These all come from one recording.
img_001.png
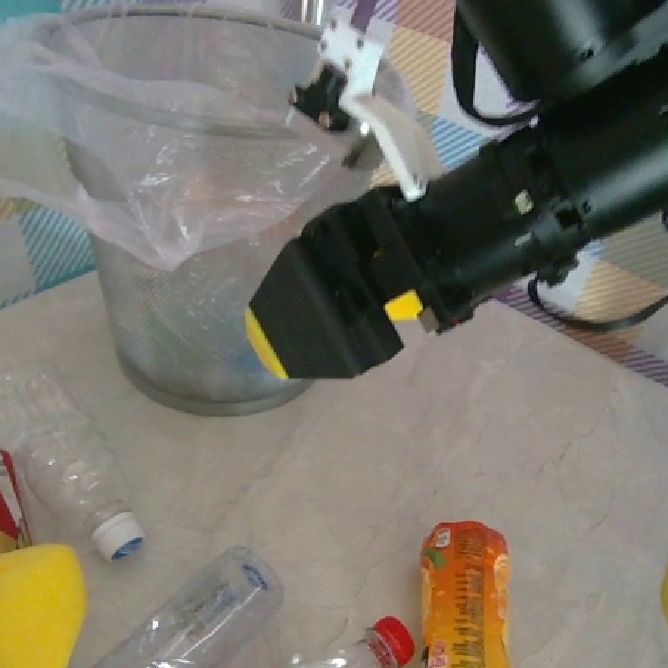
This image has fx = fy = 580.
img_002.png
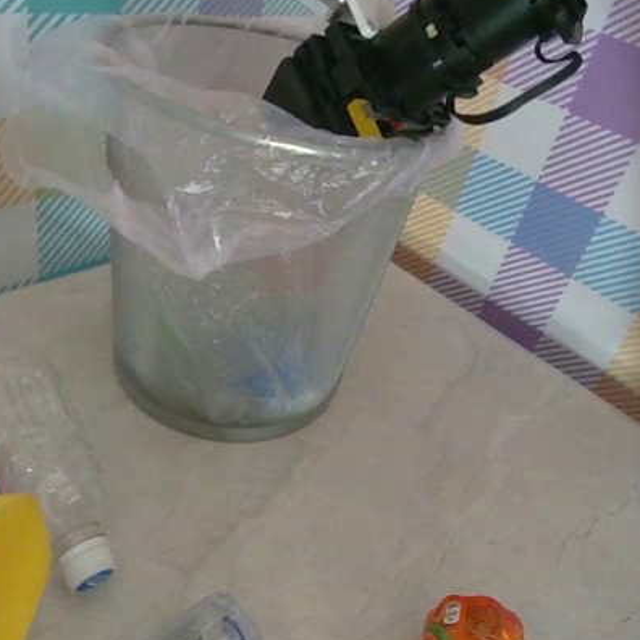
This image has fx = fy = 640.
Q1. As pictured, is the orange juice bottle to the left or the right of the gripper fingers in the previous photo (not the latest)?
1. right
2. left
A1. 1

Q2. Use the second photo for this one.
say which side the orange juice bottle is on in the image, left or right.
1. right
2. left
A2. 1

